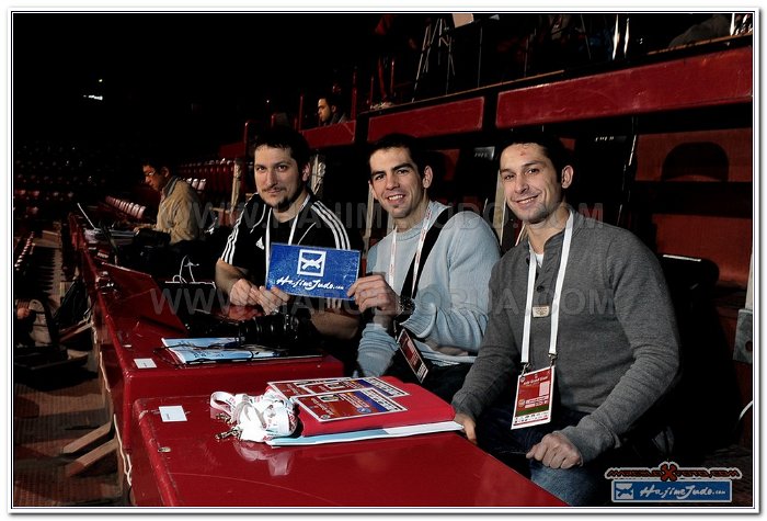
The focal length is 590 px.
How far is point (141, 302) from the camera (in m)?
1.51
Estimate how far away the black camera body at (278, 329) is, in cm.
127.7
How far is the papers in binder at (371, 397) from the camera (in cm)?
89.2
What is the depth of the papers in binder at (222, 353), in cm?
125.1
